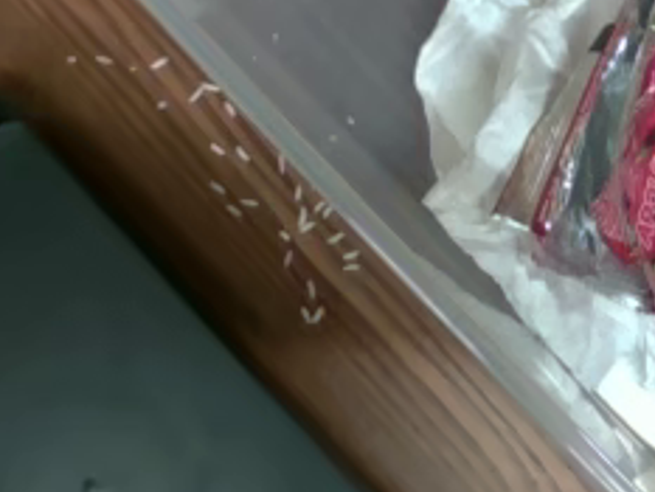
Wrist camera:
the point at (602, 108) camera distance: 26.7 cm
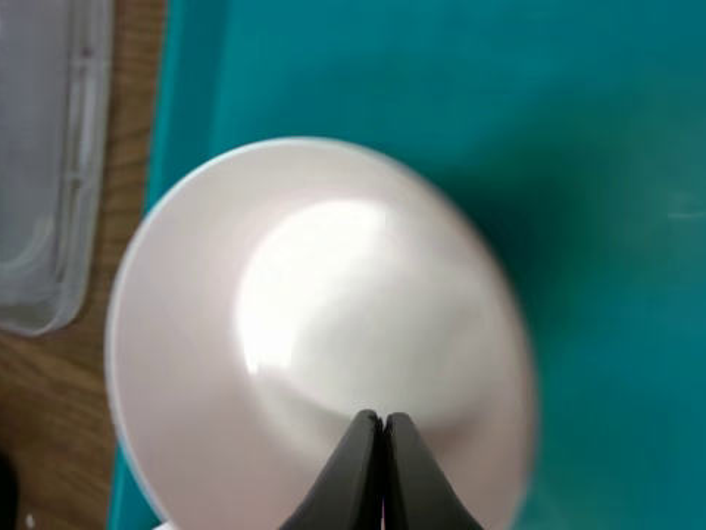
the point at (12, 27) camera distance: 21.2 cm
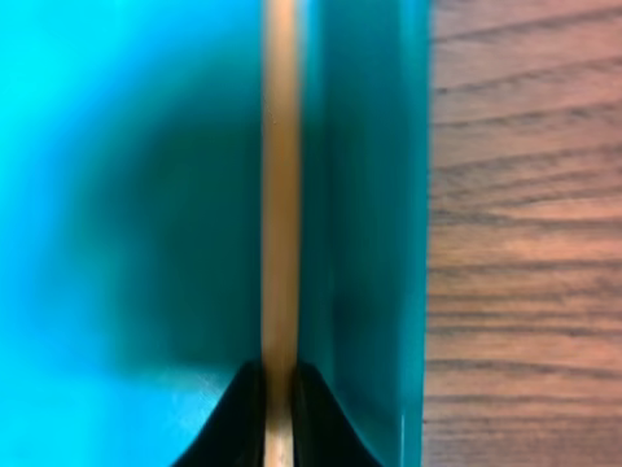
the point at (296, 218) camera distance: 8.9 cm
